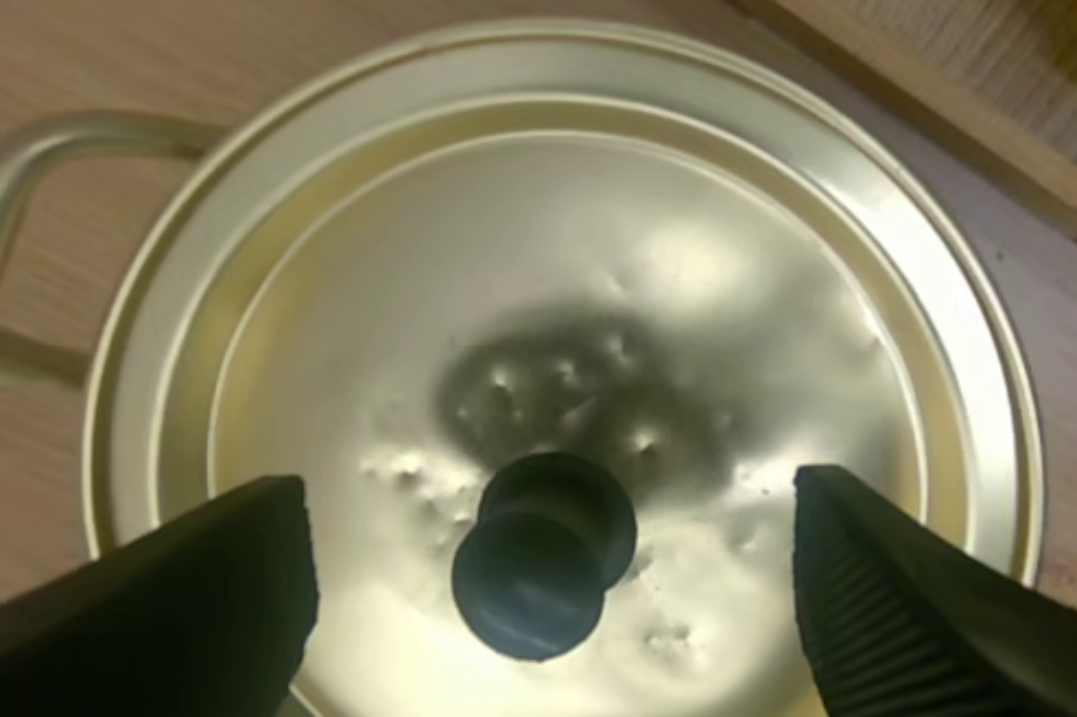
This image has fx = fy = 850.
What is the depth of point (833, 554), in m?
0.104
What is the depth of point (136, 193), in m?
0.219
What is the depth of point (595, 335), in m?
0.147
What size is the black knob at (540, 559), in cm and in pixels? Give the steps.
Real size: about 3.4 cm
Edge pixels: (496, 649), (588, 464)
Apparent size = sqrt((588 - 496)^2 + (649 - 464)^2) = 207 px
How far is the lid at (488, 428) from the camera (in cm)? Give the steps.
Real size: about 16.4 cm
Edge pixels: (88, 428), (1036, 428)
Apparent size = 1036 - 88 = 948 px
Distance from the camera = focal length * real size / apparent size = 850 * 16.4 / 948 = 14.7 cm
